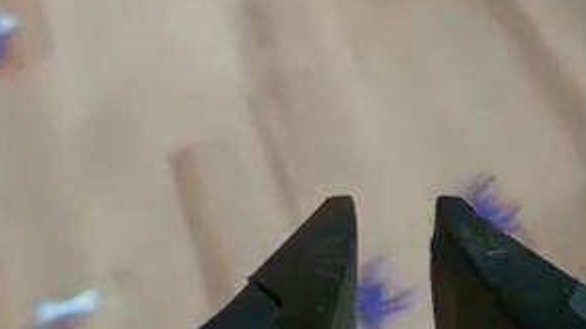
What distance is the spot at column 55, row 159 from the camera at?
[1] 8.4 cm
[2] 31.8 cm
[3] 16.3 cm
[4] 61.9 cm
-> 2
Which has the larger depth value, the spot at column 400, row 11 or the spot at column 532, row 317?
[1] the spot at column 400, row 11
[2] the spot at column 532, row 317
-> 1
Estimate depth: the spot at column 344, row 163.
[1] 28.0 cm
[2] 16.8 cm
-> 1
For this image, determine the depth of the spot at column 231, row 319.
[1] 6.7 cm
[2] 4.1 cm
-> 1
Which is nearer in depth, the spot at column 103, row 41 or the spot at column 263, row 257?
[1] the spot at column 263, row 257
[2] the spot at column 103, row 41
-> 1
